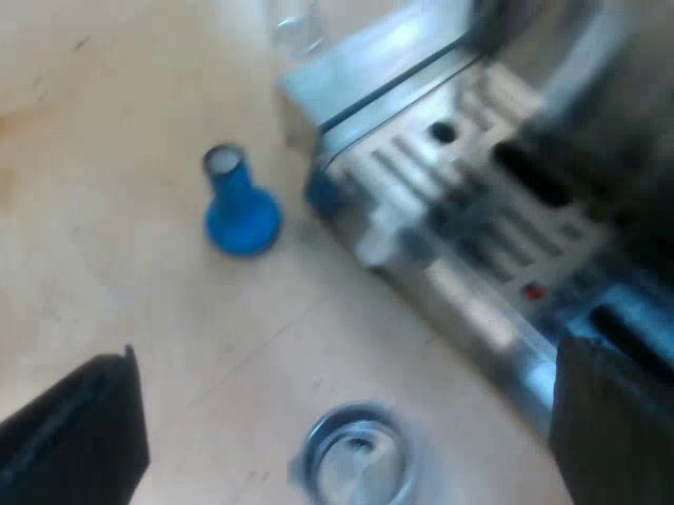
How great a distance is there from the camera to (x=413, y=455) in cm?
33.8

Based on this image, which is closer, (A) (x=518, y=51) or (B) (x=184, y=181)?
(A) (x=518, y=51)

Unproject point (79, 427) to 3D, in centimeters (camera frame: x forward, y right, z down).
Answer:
(8.4, -3.5, 2.1)

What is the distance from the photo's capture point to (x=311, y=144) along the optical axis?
0.41m

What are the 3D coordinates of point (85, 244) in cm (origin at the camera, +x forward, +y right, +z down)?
(42.5, -17.1, -1.3)

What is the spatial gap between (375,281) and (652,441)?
0.32 metres

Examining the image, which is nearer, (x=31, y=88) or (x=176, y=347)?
(x=176, y=347)

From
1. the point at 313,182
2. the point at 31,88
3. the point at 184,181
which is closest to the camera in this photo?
the point at 313,182

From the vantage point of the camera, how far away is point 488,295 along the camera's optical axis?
33.1cm

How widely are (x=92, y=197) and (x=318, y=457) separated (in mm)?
240

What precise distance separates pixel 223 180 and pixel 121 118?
0.541 ft

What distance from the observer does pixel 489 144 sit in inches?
14.72

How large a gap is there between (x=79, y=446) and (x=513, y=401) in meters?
0.31

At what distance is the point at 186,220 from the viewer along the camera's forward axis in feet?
1.41

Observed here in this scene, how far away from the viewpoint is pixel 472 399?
0.36 meters

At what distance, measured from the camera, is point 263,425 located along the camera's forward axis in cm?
36.0

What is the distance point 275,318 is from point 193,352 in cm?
5.2

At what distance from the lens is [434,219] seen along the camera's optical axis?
352 millimetres

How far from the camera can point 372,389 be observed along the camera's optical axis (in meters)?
0.37

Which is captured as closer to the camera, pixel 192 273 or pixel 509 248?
pixel 509 248

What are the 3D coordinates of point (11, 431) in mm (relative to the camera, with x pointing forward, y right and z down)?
(78, -40, 20)

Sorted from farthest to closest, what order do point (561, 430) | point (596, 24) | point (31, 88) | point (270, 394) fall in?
point (31, 88)
point (270, 394)
point (596, 24)
point (561, 430)

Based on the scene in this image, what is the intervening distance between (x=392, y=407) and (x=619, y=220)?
15.9 centimetres
